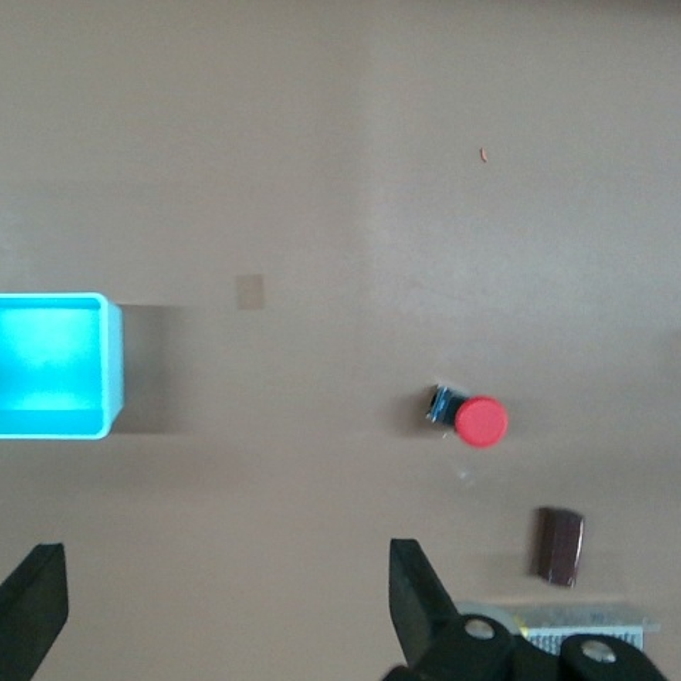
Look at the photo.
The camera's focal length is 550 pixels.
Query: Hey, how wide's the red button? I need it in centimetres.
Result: 3.9 centimeters
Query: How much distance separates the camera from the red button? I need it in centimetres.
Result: 41.3 centimeters
